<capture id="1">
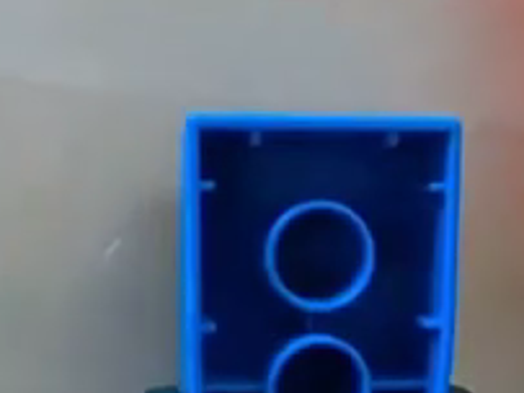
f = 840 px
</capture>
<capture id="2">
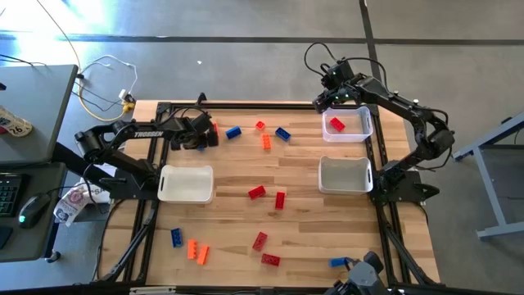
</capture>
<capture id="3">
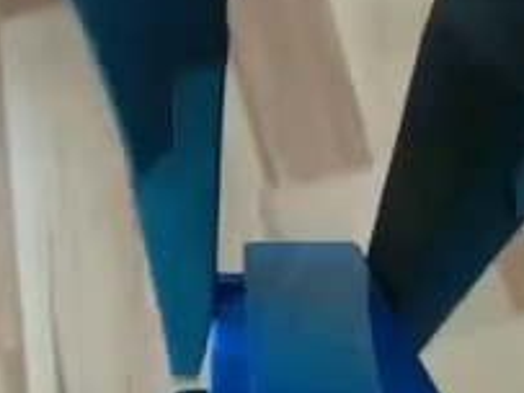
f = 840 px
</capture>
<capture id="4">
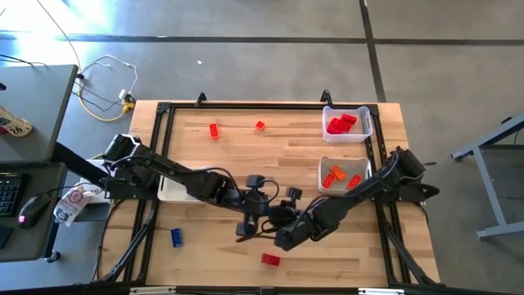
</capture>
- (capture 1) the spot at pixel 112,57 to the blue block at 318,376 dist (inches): 2.1
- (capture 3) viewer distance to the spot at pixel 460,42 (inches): 4.5
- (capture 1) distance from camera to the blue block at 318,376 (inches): 4.0
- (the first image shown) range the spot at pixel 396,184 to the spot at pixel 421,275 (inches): 0.5
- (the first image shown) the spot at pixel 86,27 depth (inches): 4.7
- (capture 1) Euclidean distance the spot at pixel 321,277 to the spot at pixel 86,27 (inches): 1.9
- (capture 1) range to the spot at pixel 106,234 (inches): 4.6
